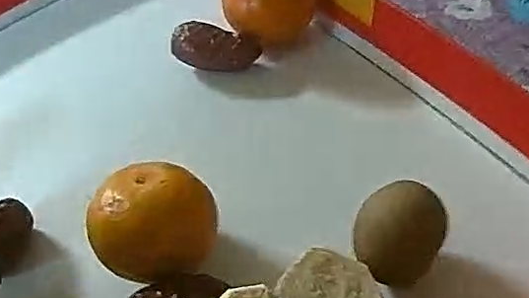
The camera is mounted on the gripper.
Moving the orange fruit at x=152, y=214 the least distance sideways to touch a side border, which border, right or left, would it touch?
left
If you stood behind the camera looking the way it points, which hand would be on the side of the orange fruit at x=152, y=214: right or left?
left
